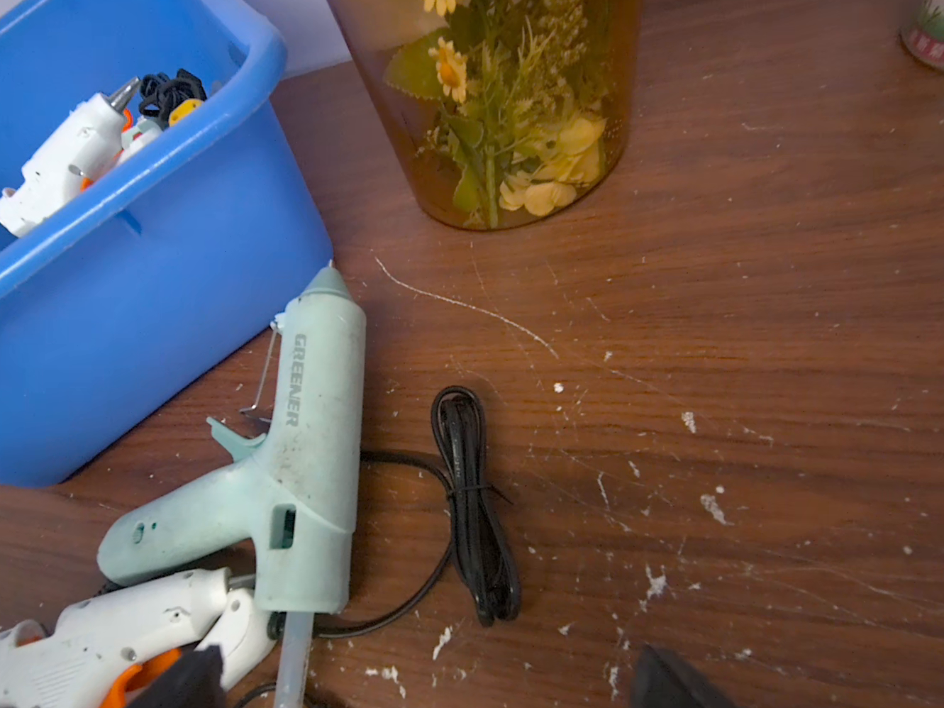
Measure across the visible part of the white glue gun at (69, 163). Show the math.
Physical size ≈ 12.4 cm
Edges: (8, 229), (136, 92)
Apparent size = √((136 - 8)² + (229 - 92)²) = 187 px
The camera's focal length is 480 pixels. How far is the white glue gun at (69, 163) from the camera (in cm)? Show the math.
Distance = focal length × physical size / apparent size = 480 × 12.4 / 187 = 31.8 cm
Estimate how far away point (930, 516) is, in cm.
16.8
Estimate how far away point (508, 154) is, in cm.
25.6
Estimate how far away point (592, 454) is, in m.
0.218
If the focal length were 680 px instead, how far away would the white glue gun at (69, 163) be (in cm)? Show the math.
Distance = focal length × physical size / apparent size = 680 × 12.4 / 187 = 45.1 cm
